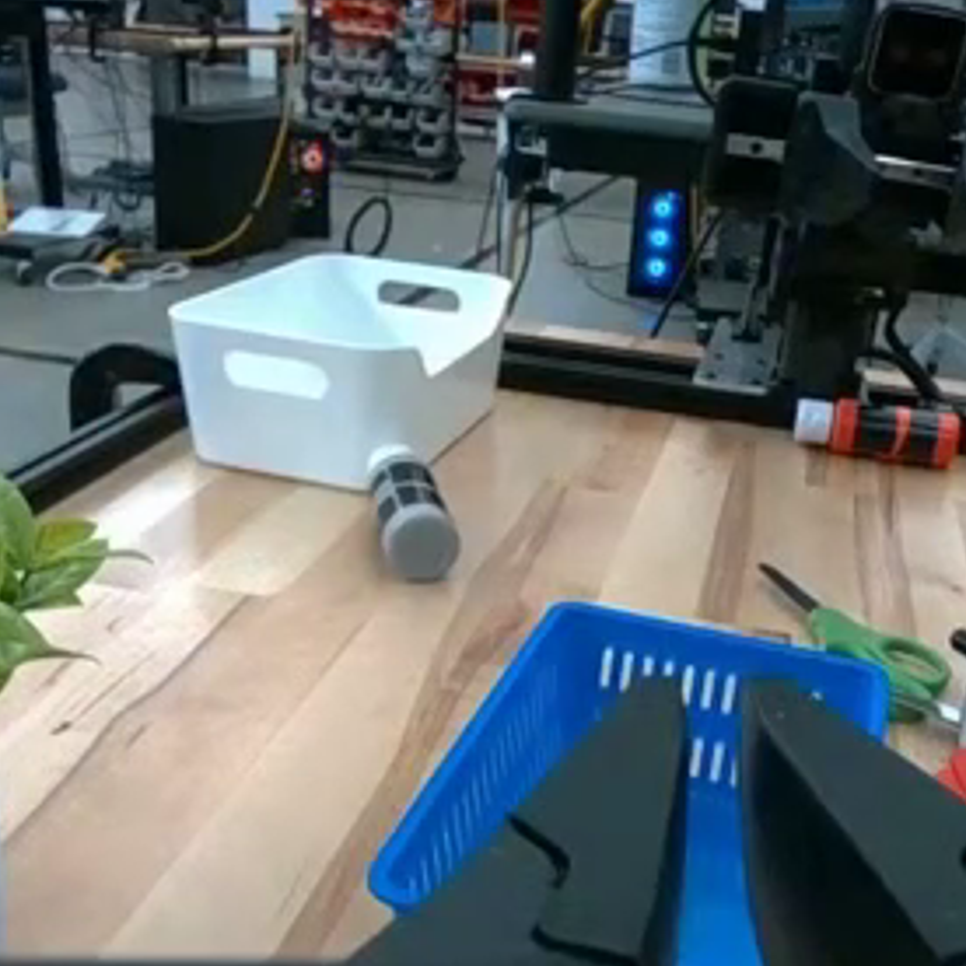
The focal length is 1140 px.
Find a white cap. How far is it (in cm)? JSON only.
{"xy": [817, 411], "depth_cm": 71.5}
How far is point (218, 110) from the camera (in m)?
4.426
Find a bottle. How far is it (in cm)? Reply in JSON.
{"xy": [901, 435], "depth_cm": 70.8}
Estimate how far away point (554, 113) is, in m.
1.221
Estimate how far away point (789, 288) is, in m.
0.727
